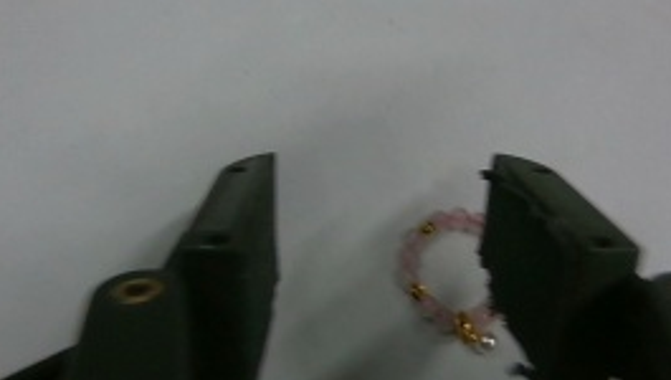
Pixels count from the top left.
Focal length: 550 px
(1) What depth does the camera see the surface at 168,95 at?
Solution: 132 mm.
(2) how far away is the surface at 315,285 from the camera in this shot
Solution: 115 mm.
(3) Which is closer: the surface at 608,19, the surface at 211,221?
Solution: The surface at 211,221.
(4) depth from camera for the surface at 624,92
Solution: 138 mm.
